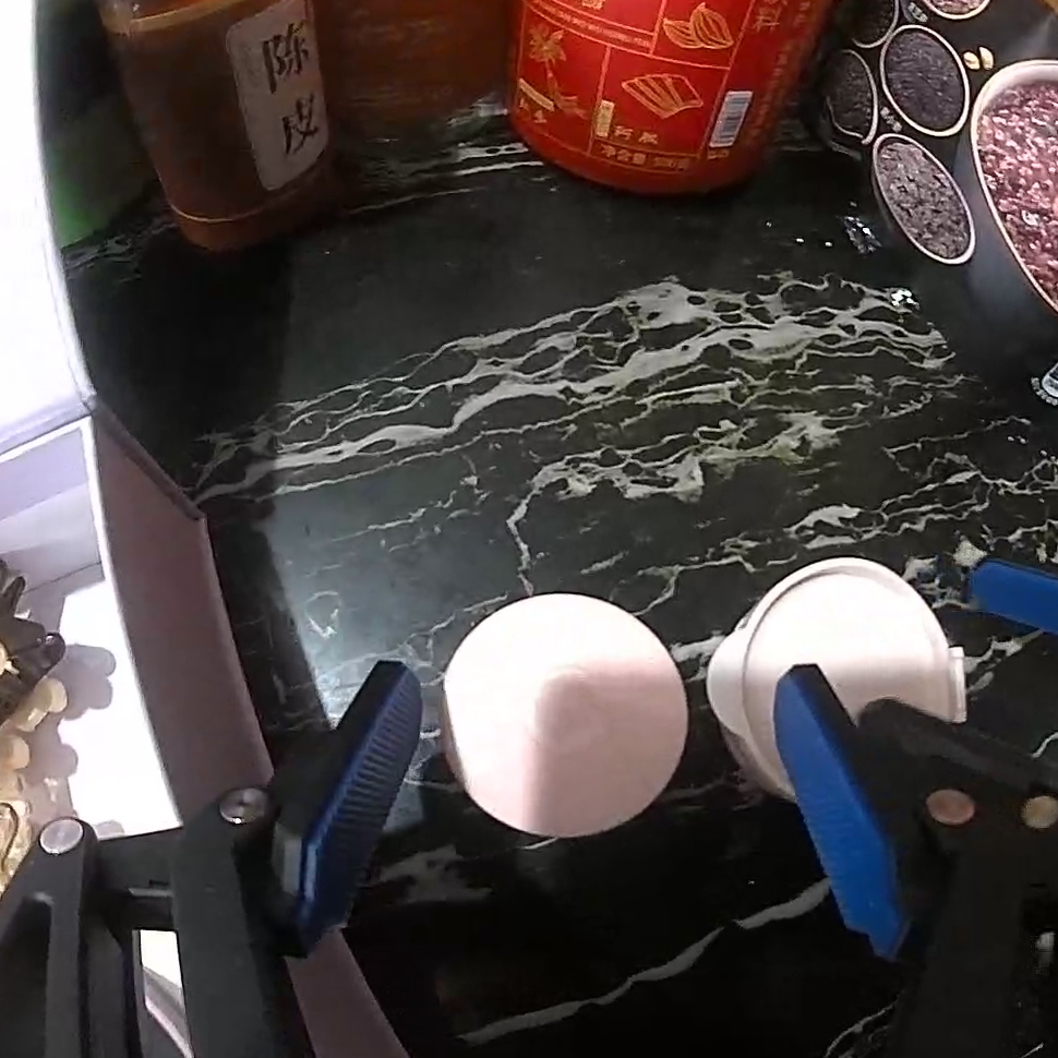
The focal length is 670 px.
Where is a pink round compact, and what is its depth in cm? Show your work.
Position in the image: (563, 695)
Endpoints: (445, 715), (686, 715)
Size in the image = 686 - 445 = 241 px
True size: about 4.9 cm
Distance = focal length * true size / size in the image = 670 * 4.9 / 241 = 13.6 cm
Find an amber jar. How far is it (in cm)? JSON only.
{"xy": [212, 10], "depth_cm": 11.0}
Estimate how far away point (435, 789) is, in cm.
13.7
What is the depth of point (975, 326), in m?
0.199
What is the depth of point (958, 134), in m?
0.165
